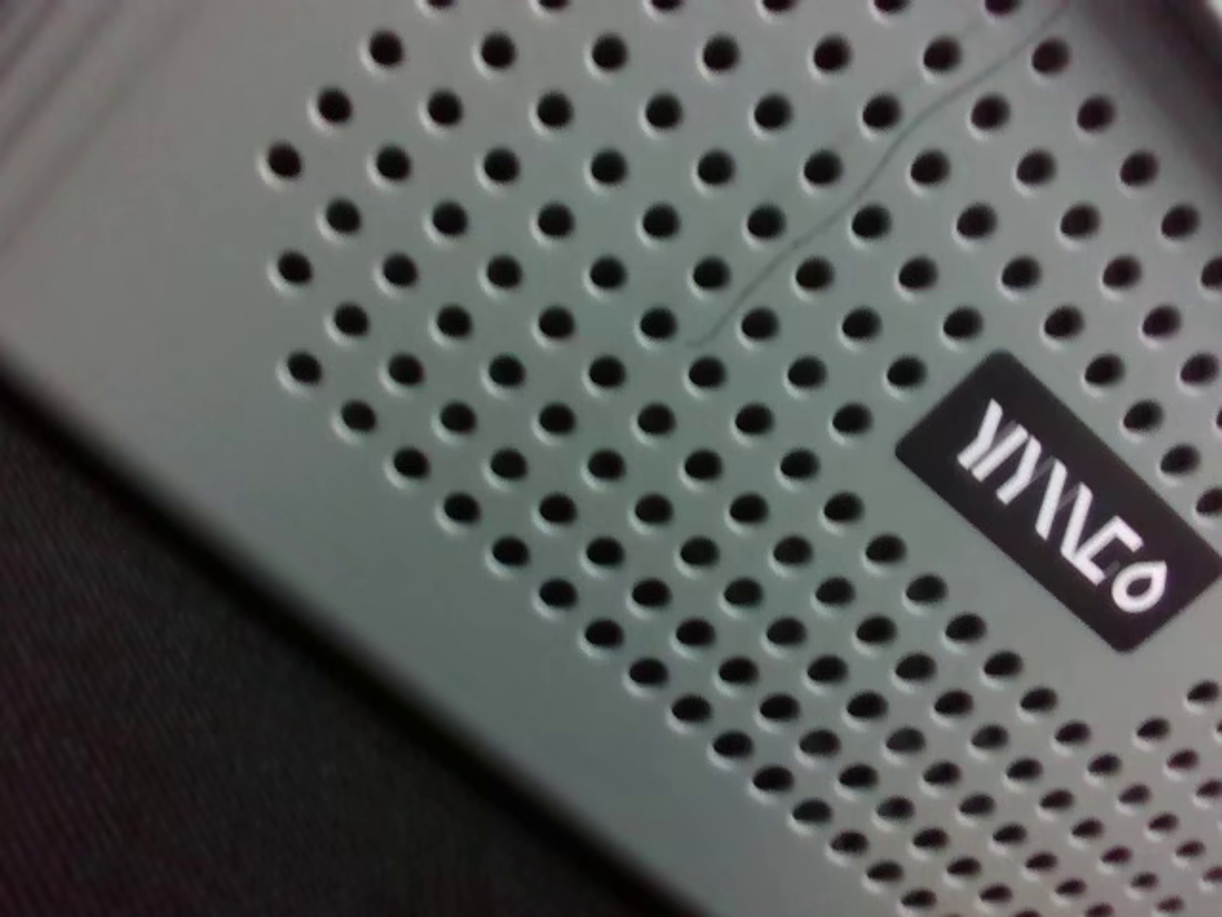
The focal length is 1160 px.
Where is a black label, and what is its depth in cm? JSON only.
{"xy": [1003, 449], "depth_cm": 16.7}
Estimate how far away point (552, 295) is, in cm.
15.5
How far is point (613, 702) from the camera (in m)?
0.177
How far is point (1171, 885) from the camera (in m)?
0.205
